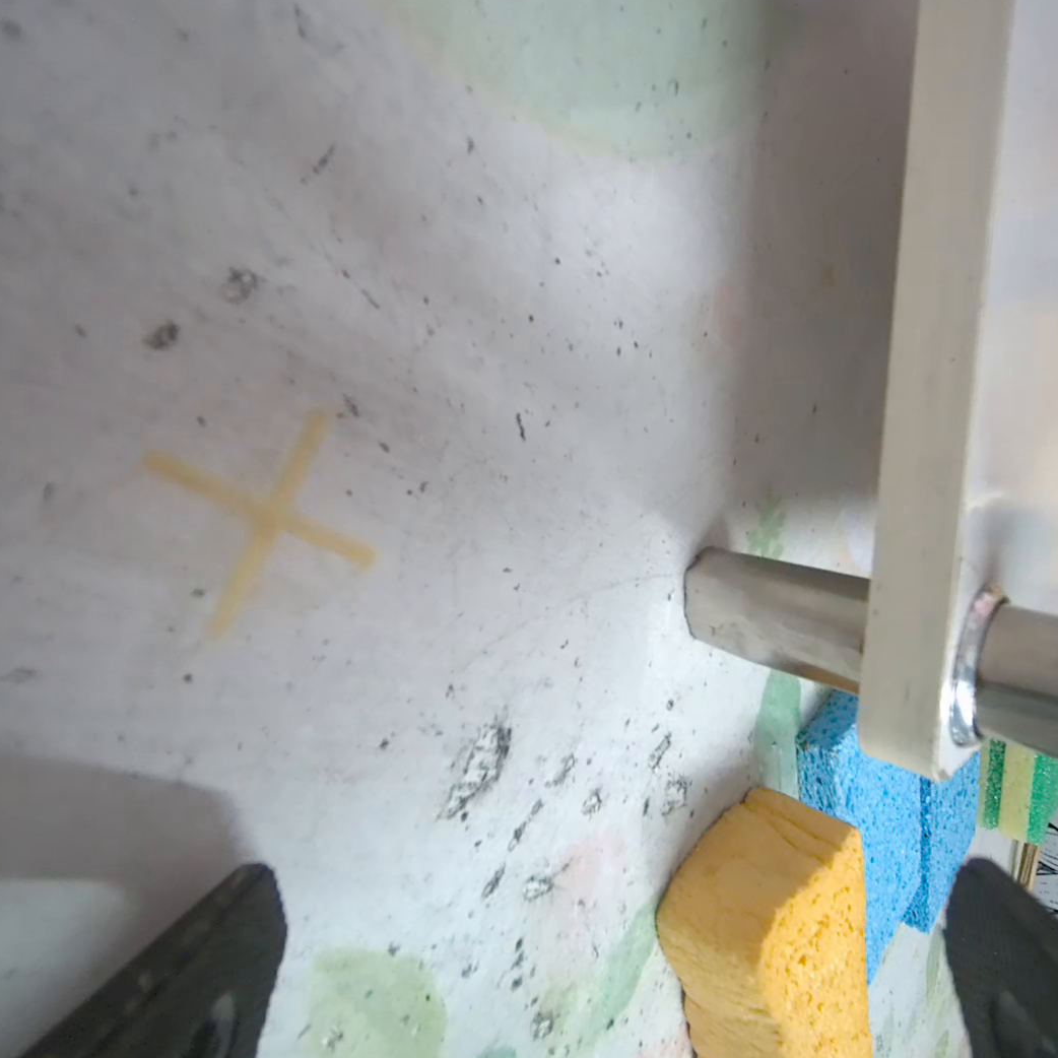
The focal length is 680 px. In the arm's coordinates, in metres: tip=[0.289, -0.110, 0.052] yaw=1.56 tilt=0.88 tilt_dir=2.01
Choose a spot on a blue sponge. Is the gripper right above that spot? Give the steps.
Blue sponge: at (911, 814)
Spot straight below the gripper: (437, 795)
Gap right in the image ≈ 0.221 m
Gap up in the image ≈ -0.092 m
Image right, in the arm's axes = (cos(yaw), sin(yaw)) = (cos(1.56), sin(1.56)) = (0.011, 1.000)
Image up, in the arm's axes = (-sin(yaw), cos(yaw)) = (-1.000, 0.011)
Move = gap right · image right + gap up · image up = 0.221 · (0.011, 1.000) + (-0.092) · (-1.000, 0.011) = (0.094, 0.220) m
Target = tip + move = (0.289, -0.110) + (0.094, 0.220) = (0.383, 0.110) m
Distance to move = √(0.094² + 0.220²) = 0.239 m
Lined up (within 0.02 m)? 0.239 ≥ 0.02, so no
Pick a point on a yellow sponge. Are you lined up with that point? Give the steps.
Yellow sponge: at (762, 916)
Spot straight below the gripper: (437, 795)
Gap right in the image ≈ 0.073 m
Gap up in the image ≈ -0.049 m
Image right, in the arm's axes = (cos(yaw), sin(yaw)) = (cos(1.56), sin(1.56)) = (0.011, 1.000)
Image up, in the arm's axes = (-sin(yaw), cos(yaw)) = (-1.000, 0.011)
Move = gap right · image right + gap up · image up = 0.073 · (0.011, 1.000) + (-0.049) · (-1.000, 0.011) = (0.050, 0.072) m
Target = tip + move = (0.289, -0.110) + (0.050, 0.072) = (0.339, -0.038) m
Distance to move = √(0.050² + 0.072²) = 0.088 m
Lined up (within 0.02 m)? 0.088 ≥ 0.02, so no
